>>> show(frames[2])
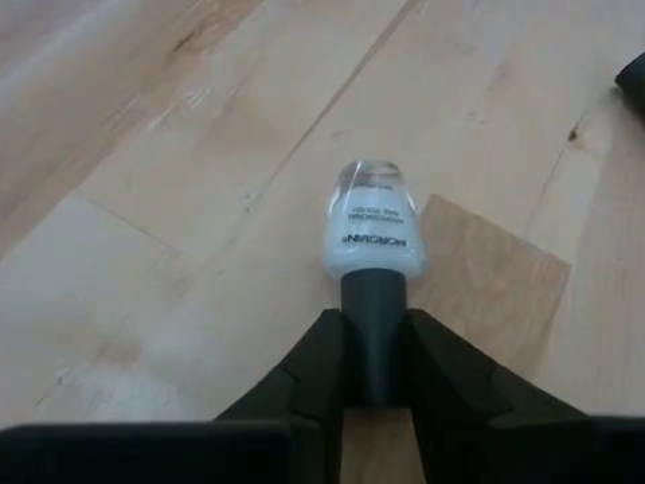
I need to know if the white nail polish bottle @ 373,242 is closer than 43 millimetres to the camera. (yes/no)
No
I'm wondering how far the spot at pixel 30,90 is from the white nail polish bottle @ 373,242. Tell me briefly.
Straight line: 97 millimetres.
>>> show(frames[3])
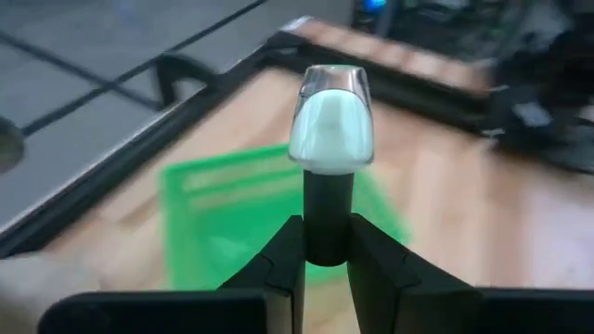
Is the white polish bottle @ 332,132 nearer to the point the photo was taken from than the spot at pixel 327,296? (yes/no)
Yes
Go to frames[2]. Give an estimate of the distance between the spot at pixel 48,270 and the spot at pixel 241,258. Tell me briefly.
It comes to 42 millimetres.
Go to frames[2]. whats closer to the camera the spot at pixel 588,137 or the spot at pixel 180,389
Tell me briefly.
The spot at pixel 180,389, I think.
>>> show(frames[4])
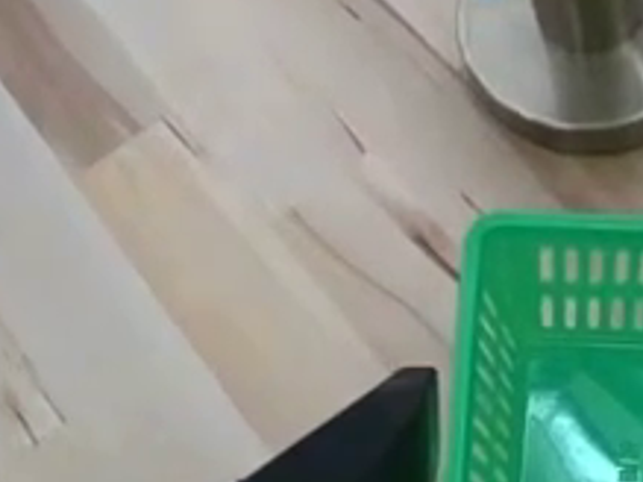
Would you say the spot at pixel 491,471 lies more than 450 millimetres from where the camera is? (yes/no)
No
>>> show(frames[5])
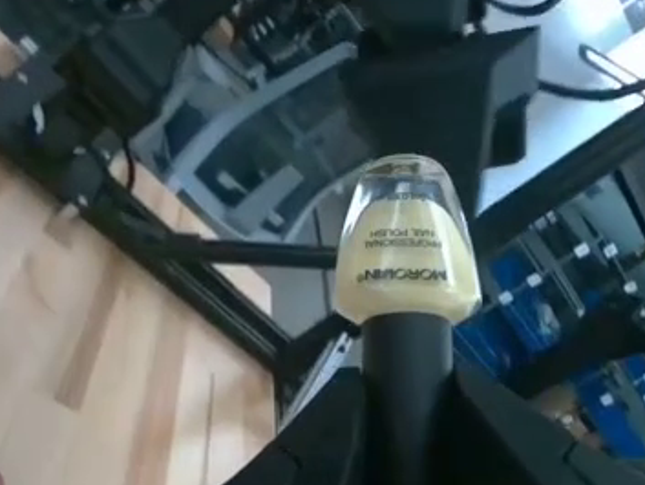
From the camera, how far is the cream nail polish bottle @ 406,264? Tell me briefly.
Close to 110 millimetres.
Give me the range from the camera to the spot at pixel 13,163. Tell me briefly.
The spot at pixel 13,163 sits about 565 millimetres away.
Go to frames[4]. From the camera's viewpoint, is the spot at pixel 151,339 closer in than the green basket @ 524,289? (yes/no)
No
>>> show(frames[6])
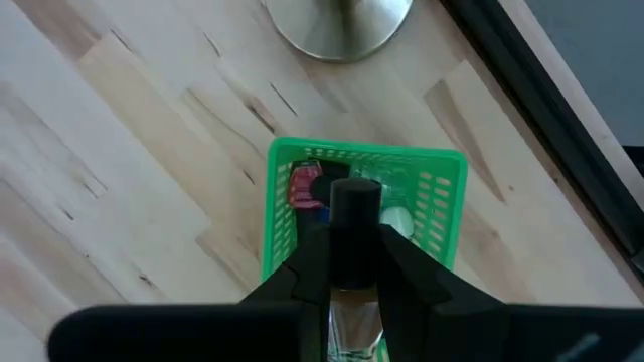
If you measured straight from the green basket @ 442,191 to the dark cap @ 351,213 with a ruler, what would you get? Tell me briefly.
Just about 132 millimetres.
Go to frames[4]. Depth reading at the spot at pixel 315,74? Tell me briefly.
Roughly 361 millimetres from the viewpoint.
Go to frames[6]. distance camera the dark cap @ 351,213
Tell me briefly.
Approximately 92 millimetres.
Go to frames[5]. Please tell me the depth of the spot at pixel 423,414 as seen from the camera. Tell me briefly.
Depth: 96 millimetres.
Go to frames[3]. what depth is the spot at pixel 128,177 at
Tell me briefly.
Roughly 288 millimetres.
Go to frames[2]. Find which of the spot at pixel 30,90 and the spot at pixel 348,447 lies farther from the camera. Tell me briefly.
I'd go with the spot at pixel 30,90.
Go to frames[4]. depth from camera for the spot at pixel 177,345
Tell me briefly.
About 325 millimetres.
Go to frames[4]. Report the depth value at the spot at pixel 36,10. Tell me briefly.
Roughly 404 millimetres.
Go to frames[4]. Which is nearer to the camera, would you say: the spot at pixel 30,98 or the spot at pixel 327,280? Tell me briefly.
The spot at pixel 327,280 is nearer.
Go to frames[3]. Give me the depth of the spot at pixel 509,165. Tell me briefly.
Estimated at 341 millimetres.
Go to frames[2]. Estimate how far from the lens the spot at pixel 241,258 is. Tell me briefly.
Around 100 millimetres.
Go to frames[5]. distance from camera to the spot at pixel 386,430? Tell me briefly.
I'd say 95 millimetres.
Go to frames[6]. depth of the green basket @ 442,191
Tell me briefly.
I'd estimate 205 millimetres.
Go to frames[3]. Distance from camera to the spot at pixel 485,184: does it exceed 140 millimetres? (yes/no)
Yes
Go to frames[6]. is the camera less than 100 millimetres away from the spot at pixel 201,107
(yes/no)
No
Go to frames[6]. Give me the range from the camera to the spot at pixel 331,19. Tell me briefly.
About 204 millimetres.
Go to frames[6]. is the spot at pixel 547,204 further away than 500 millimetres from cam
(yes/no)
No
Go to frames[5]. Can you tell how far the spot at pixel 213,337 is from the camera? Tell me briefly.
That's 671 millimetres.
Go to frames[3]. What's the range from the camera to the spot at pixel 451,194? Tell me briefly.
It's 306 millimetres away.
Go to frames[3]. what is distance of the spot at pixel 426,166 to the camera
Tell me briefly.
It's roughly 330 millimetres from the lens.
